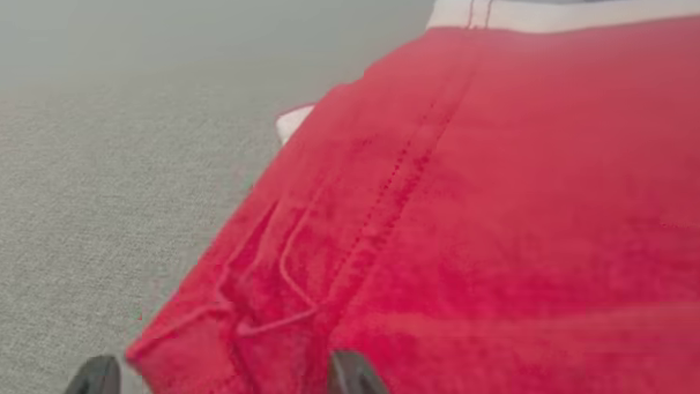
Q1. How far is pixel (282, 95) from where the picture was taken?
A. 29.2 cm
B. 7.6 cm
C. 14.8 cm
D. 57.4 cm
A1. A

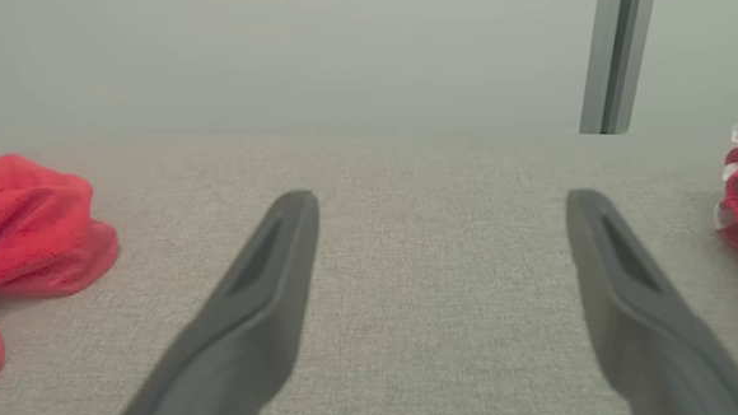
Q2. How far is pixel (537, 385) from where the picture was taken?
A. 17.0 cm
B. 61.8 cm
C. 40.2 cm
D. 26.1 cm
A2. D

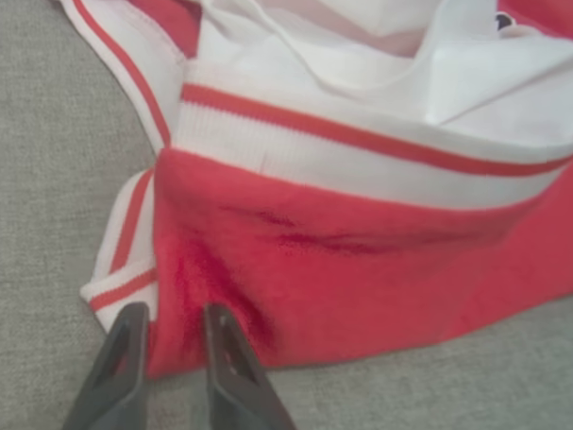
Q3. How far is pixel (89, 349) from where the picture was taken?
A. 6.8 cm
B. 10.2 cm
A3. B

